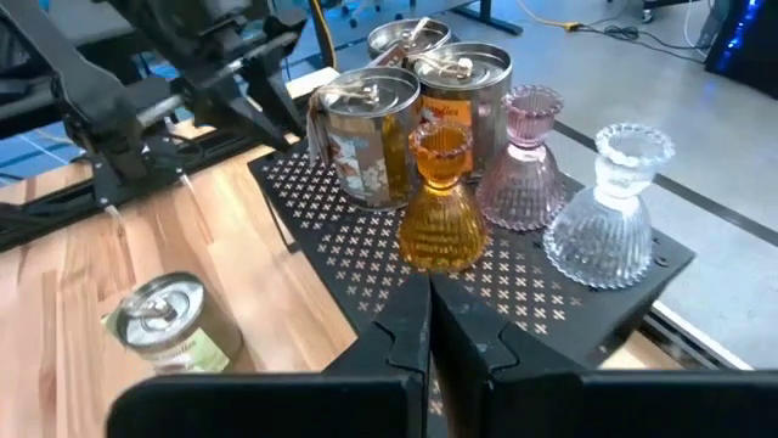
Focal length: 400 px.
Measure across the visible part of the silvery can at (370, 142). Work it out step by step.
True size ≈ 10.7 cm
Opposite edges: (370, 67), (370, 208)
Apparent size = 208 - 67 = 141 px
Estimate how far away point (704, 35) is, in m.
2.33
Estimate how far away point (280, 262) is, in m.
0.47
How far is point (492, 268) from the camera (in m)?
0.27
